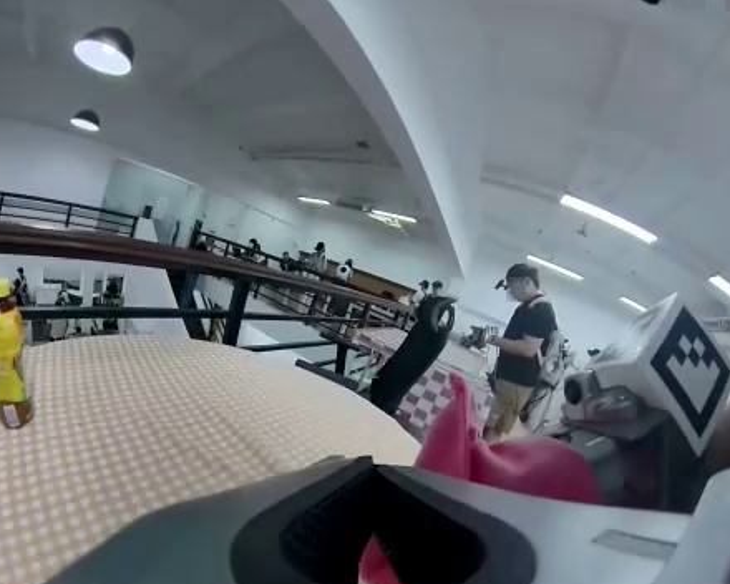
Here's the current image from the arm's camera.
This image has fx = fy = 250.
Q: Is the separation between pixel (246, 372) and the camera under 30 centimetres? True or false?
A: false
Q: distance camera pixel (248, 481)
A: It's roughly 28.3 centimetres from the lens.
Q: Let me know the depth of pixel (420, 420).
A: Roughly 146.6 centimetres from the viewpoint.
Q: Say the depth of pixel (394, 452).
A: 49.6 centimetres, roughly.
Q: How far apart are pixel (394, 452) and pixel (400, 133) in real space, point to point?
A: It comes to 208.5 centimetres.
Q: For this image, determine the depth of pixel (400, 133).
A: It's about 182.0 centimetres away.
